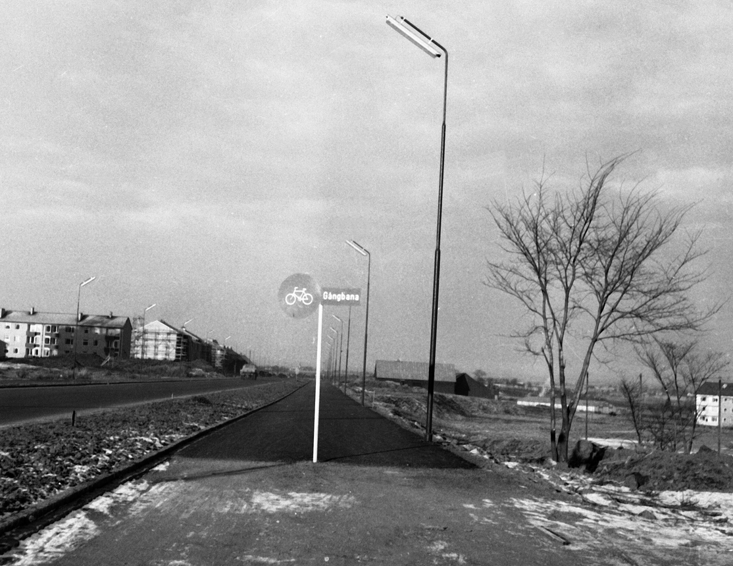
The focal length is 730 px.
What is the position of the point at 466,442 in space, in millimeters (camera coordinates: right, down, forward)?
(3316, 5309, 24131)

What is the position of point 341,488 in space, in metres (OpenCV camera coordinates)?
(-0.34, 2.87, 10.17)

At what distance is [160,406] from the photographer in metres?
26.3

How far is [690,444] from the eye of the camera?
25.6 metres

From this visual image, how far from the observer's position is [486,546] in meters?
6.85

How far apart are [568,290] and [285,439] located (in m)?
7.57

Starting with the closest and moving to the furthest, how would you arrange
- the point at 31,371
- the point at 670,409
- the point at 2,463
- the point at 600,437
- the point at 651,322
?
the point at 2,463
the point at 651,322
the point at 670,409
the point at 600,437
the point at 31,371

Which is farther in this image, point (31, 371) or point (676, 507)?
point (31, 371)

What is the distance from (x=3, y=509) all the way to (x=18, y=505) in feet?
0.80

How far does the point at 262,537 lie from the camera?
273 inches

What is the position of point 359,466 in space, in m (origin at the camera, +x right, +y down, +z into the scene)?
(-0.12, 3.20, 12.63)

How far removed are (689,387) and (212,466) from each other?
70.4 feet

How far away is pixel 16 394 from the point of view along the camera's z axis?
31.5 m

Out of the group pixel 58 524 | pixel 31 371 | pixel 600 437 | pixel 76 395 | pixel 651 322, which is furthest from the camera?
pixel 31 371

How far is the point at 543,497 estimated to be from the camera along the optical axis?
10.1 m

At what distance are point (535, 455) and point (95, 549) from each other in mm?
18483

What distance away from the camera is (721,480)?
15.7m

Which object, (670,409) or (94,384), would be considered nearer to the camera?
(670,409)

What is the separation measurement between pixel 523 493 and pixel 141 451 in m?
6.89

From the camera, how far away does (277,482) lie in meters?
10.5

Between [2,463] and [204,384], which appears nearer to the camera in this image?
[2,463]

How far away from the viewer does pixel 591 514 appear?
8913mm

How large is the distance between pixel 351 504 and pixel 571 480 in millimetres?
6871
